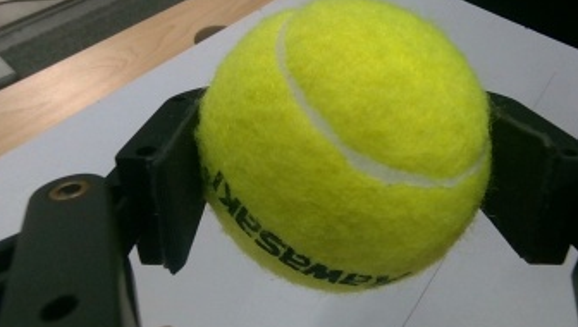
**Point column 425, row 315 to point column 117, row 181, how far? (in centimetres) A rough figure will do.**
21 centimetres

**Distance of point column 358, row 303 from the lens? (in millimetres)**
235 millimetres

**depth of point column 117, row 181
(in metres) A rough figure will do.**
0.08 metres

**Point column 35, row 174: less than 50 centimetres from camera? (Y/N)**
Y

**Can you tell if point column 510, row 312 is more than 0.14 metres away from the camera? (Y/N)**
Y

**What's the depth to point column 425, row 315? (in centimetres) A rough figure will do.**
23 centimetres

